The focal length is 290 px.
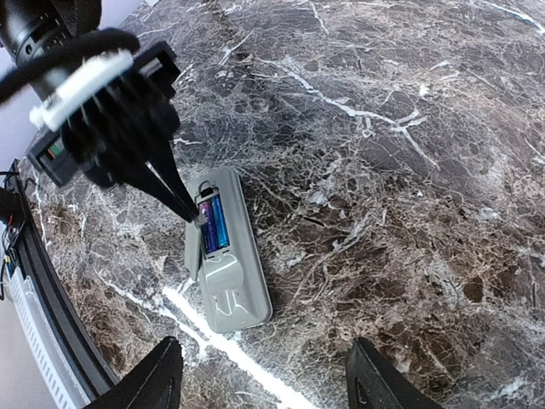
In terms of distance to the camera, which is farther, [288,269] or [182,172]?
[182,172]

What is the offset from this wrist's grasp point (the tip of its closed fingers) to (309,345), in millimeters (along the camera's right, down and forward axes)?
(30, 44, 89)

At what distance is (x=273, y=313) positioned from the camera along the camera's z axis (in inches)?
7.91

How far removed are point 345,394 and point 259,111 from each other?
0.252 meters

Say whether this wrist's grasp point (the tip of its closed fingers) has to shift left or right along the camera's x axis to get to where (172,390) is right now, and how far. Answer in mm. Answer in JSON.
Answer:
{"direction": "left", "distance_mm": 32}

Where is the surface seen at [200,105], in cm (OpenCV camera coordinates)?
(-7.3, -11.3, 31.3)

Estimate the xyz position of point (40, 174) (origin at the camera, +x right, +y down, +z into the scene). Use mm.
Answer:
(-425, -59, 440)

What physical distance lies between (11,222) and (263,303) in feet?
1.750

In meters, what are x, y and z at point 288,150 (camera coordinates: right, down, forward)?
(0.020, -0.047, 0.246)

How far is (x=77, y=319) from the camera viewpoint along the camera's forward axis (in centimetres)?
27.1

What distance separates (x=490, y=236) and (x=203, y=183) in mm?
226

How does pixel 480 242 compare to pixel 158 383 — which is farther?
pixel 480 242

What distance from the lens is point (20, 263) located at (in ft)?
1.204

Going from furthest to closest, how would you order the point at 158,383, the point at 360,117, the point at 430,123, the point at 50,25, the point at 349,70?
the point at 349,70 > the point at 360,117 > the point at 430,123 > the point at 50,25 > the point at 158,383

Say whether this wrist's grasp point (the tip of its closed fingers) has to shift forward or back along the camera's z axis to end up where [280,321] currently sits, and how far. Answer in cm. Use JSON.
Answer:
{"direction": "forward", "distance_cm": 10.3}

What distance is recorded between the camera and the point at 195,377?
202 mm

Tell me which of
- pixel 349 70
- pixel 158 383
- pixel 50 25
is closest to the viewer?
pixel 158 383

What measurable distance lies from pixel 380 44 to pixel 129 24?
59.0 centimetres

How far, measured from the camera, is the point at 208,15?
0.401 m

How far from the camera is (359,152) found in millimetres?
221

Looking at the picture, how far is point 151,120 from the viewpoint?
7.6 cm

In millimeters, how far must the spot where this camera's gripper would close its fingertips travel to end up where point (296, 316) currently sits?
106

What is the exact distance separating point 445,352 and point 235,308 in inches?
5.72

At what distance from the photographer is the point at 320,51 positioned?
0.912 feet

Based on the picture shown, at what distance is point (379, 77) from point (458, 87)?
75 millimetres

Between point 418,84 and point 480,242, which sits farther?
point 418,84

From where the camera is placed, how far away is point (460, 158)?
18.7 cm
